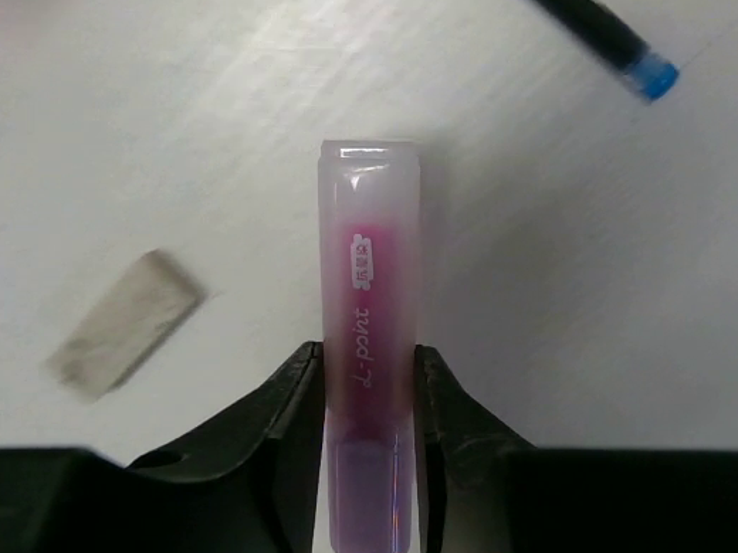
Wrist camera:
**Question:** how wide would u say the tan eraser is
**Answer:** Close to 2.2 centimeters.

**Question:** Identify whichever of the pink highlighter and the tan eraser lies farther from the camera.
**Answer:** The tan eraser, I'd say.

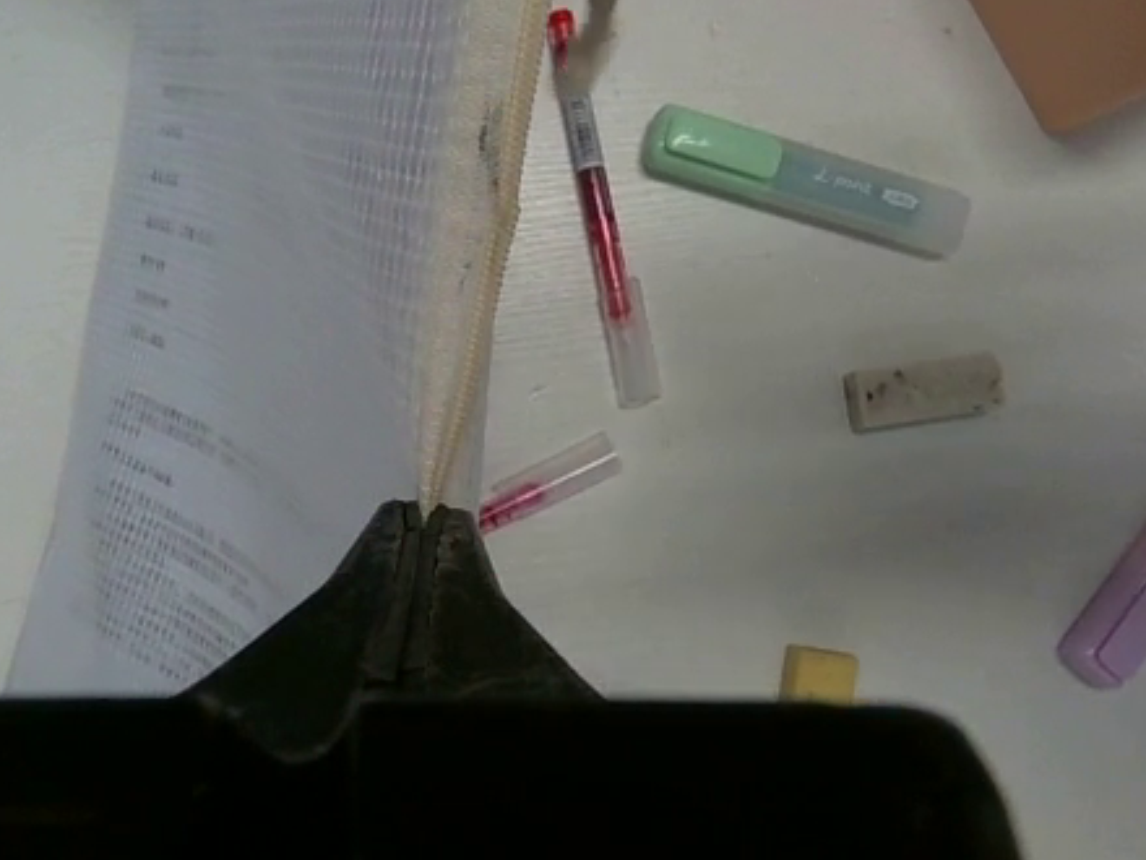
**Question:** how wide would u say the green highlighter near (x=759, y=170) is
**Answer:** Close to 2.4 centimeters.

